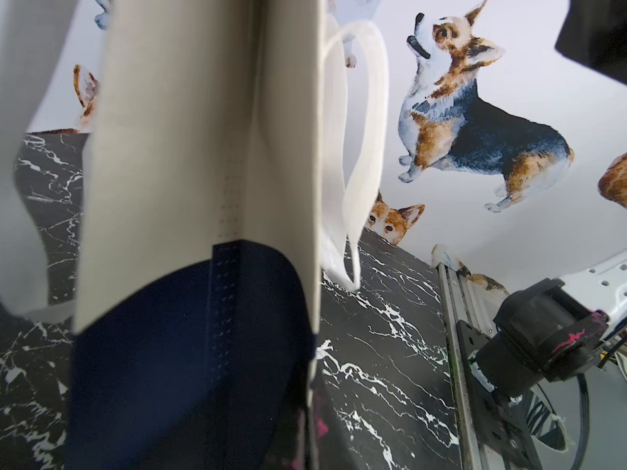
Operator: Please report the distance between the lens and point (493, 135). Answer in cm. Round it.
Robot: 54 cm
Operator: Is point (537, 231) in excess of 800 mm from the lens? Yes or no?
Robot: no
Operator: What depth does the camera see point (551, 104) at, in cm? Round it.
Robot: 49 cm
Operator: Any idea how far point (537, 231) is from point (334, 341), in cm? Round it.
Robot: 53 cm
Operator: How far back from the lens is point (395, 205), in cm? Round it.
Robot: 66 cm
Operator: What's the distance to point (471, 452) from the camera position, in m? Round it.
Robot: 0.29 m
